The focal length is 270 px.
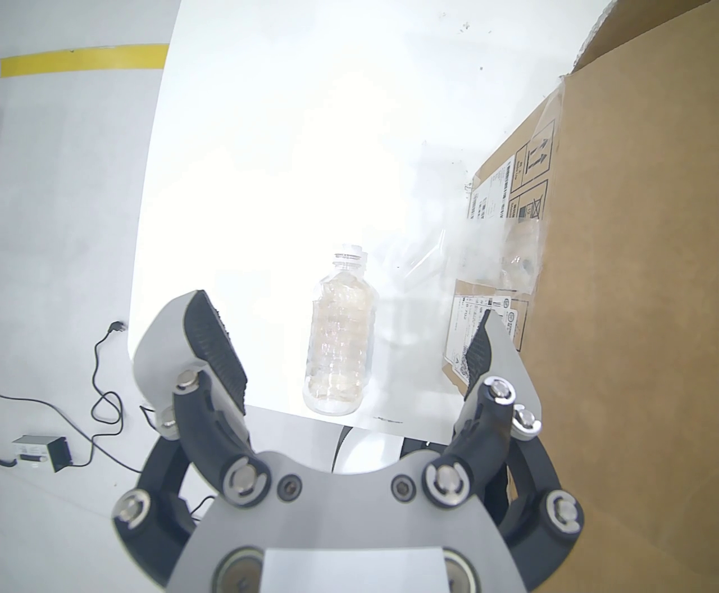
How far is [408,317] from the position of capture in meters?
0.277

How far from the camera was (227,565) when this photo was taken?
0.160 ft

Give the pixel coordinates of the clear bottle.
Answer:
(340,343)

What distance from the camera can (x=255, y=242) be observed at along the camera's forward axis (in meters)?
0.275

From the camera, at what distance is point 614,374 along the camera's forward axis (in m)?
0.106

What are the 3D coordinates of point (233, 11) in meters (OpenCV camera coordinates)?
(-0.112, -0.280, 0.237)

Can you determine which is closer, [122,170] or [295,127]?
[295,127]

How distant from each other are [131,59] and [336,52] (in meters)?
1.241

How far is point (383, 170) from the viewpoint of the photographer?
10.00 inches

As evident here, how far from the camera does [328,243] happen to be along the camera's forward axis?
0.270 metres

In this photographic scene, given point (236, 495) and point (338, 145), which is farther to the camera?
point (338, 145)

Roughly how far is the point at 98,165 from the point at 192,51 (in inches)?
42.58

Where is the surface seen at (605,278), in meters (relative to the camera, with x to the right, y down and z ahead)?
(0.118, -0.010, 0.117)

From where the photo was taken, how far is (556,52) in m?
0.247

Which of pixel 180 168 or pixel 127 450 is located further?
pixel 127 450

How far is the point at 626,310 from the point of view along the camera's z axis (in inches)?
4.13

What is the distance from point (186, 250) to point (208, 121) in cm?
13.2

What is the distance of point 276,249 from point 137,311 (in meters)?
0.179
